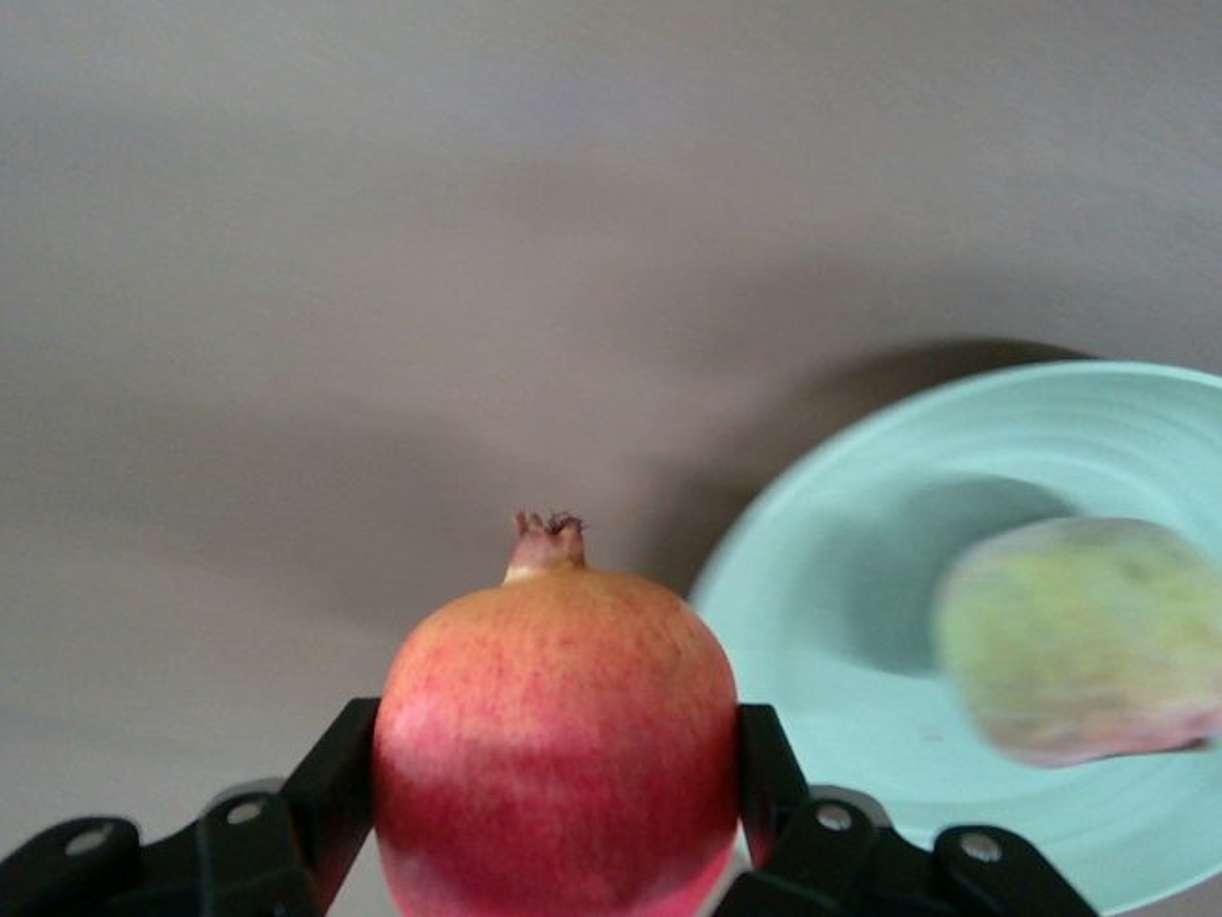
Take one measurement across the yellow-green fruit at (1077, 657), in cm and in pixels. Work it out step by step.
Physical size ≈ 6.8 cm
Edge pixels: (1077, 518), (1077, 763)
Apparent size = 763 - 518 = 245 px
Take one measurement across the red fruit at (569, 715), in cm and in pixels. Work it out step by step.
Physical size ≈ 6.6 cm
Edge pixels: (379, 715), (736, 715)
Apparent size = 736 - 379 = 357 px
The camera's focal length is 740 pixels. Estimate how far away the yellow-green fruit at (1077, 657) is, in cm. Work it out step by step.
Distance = focal length × physical size / apparent size = 740 × 6.8 / 245 = 20.5 cm
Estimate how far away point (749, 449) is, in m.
0.239
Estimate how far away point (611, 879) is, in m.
0.119
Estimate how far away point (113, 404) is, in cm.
24.3
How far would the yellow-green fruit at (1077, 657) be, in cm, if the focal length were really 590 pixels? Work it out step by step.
Distance = focal length × physical size / apparent size = 590 × 6.8 / 245 = 16.4 cm
